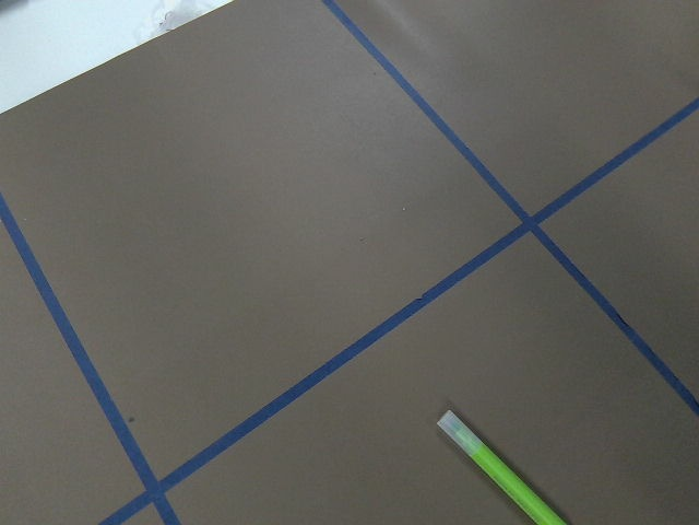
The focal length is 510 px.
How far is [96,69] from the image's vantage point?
21.12 inches

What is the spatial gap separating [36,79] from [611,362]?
74.5 cm

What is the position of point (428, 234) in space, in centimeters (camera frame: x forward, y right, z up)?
(48.5, 7.6, 2.9)

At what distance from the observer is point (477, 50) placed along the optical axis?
56.5 cm

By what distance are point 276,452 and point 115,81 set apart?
410 mm

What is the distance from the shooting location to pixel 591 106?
0.545 m

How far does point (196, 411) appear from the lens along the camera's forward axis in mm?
421

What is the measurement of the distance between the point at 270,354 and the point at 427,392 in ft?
0.456

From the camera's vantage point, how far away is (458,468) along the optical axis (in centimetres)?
41.3

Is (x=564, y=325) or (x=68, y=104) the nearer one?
(x=564, y=325)

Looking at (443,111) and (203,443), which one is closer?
(203,443)

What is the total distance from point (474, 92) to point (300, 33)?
0.665ft

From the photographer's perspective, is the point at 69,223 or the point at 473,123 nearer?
the point at 69,223

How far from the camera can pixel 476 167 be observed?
20.19 inches

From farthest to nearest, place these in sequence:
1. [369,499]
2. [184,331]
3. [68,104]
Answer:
1. [68,104]
2. [184,331]
3. [369,499]

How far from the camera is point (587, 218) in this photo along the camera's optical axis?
0.498m

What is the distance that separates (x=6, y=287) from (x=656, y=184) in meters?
0.631

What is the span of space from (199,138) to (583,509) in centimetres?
48.1

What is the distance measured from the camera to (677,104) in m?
0.550

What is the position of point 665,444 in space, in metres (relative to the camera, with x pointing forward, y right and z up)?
(0.426, 0.267, -0.152)

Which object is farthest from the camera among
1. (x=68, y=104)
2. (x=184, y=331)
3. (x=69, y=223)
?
(x=68, y=104)

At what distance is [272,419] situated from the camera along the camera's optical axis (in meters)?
0.421

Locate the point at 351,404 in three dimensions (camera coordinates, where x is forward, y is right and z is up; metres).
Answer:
(0.428, 0.001, -0.118)
